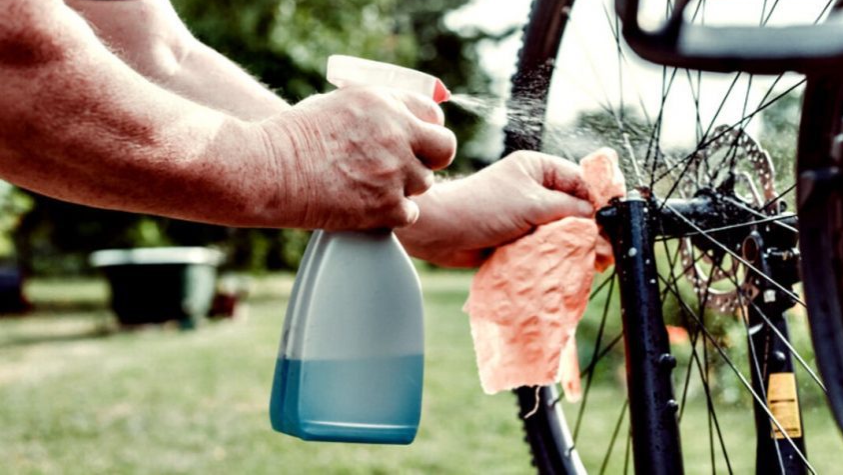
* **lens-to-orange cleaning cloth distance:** 116.2cm
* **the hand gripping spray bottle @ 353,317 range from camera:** 108.8cm
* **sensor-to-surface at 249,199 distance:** 100.3cm
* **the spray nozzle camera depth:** 111.6cm
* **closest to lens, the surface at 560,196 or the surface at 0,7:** The surface at 0,7
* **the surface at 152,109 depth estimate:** 97.1cm
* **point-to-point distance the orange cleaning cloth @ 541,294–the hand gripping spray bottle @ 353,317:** 15.0cm
